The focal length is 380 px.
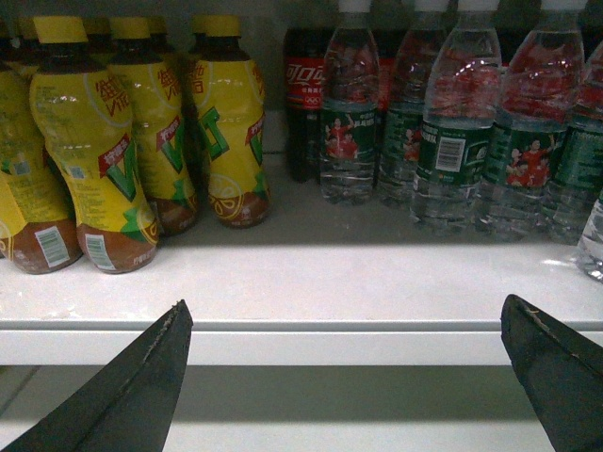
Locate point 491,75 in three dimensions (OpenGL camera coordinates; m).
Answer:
(0.158, 0.138, -0.330)

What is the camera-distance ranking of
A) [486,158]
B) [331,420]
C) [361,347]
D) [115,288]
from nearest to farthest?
[361,347] → [115,288] → [486,158] → [331,420]

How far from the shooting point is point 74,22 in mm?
265

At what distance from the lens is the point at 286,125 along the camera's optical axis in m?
0.541

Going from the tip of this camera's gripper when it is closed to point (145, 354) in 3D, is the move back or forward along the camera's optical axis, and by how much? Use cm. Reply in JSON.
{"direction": "back", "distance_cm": 2.3}

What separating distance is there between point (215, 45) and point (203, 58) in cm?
1.9

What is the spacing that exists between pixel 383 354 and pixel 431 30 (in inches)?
11.91

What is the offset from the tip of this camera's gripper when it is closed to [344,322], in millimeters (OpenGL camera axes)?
(18, -47, -197)

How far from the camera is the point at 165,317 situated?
90mm

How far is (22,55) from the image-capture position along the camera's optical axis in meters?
0.304

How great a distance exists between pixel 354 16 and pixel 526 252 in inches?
11.48

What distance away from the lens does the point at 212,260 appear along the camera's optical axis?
36.5 cm

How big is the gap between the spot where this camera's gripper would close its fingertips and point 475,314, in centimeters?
24.2

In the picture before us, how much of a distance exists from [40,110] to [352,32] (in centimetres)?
28.4

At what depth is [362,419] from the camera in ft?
1.563

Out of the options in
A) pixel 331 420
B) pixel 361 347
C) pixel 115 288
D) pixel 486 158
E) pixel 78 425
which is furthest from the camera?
pixel 331 420

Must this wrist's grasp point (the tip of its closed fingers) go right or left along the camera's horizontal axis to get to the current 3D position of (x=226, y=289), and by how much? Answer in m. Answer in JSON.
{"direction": "left", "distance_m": 0.081}

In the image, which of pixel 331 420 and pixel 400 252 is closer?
pixel 400 252

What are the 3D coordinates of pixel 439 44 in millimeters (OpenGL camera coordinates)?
(123, 180, -358)

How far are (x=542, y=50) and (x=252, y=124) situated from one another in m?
0.256

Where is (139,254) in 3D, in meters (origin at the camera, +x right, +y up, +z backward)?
(-0.152, -0.018, -0.342)

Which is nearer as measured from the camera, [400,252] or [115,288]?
[115,288]

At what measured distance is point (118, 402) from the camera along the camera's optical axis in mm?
67

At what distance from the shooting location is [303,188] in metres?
0.509

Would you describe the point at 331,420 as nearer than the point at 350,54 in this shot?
No

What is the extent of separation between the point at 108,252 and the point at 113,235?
0.017 metres

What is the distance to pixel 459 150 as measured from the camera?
352 millimetres
